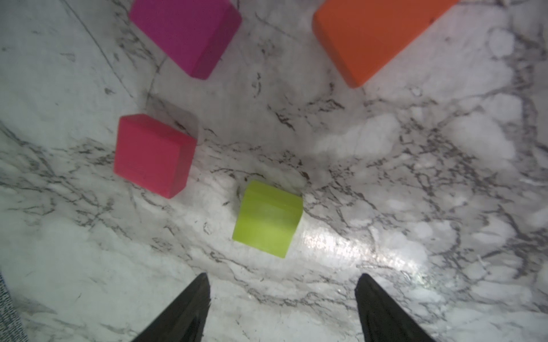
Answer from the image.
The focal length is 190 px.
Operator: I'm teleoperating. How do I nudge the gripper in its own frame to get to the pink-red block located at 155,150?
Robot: Left: 5.9 centimeters, up: 5.7 centimeters, forward: 2.5 centimeters
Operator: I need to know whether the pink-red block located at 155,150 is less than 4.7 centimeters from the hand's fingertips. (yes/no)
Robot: No
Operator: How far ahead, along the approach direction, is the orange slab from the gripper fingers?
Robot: About 2.2 centimeters
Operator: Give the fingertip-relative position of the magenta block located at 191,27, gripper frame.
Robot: Left: 3.4 centimeters, up: 10.2 centimeters, forward: 2.9 centimeters
